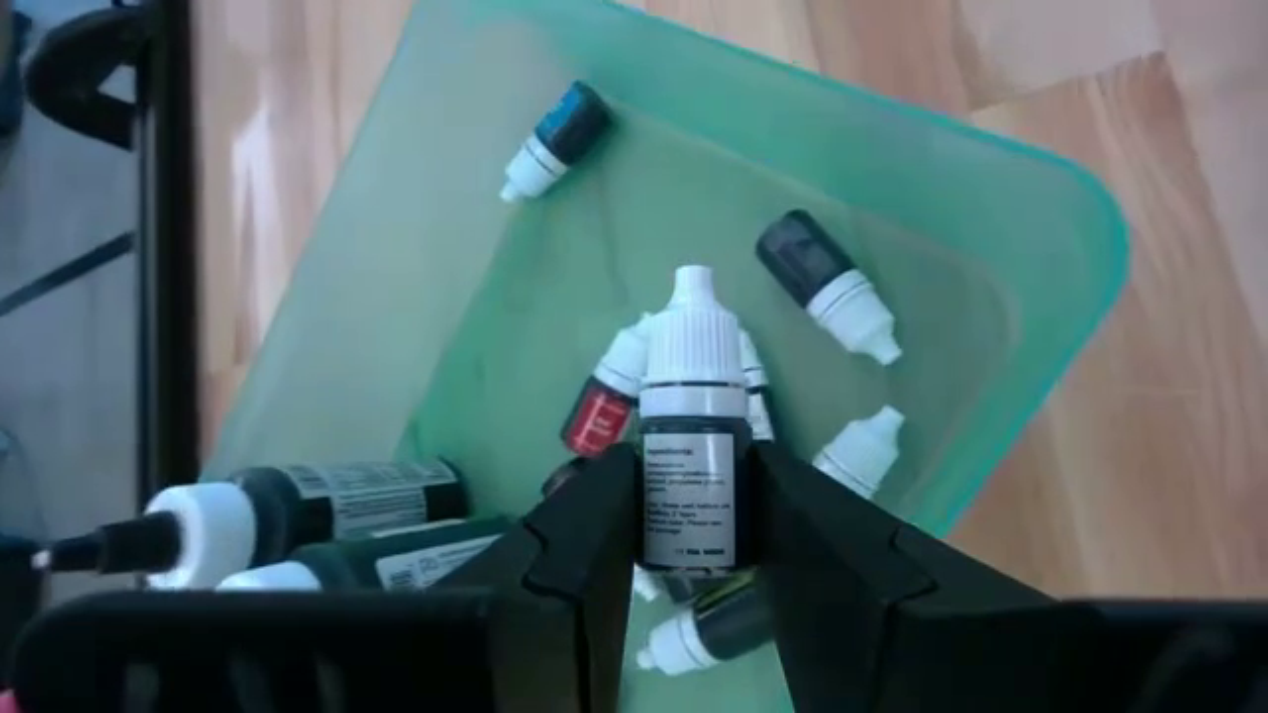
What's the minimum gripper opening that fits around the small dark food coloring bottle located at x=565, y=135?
0.016 m
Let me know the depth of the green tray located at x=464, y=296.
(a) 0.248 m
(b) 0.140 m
a
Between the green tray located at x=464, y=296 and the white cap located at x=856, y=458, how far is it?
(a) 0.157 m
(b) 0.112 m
a
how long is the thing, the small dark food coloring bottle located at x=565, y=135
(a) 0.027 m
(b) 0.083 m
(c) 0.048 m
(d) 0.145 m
c
